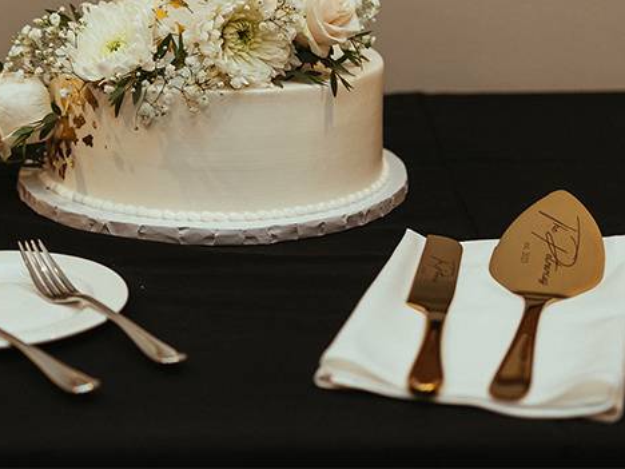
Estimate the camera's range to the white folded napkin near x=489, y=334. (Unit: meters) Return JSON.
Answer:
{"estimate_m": 1.17}
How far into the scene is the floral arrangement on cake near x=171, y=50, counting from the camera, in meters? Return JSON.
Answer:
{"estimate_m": 1.37}
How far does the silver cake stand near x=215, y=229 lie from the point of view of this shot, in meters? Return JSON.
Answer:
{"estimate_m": 1.37}
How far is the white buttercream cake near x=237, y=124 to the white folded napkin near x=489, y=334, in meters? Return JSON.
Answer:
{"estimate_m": 0.30}
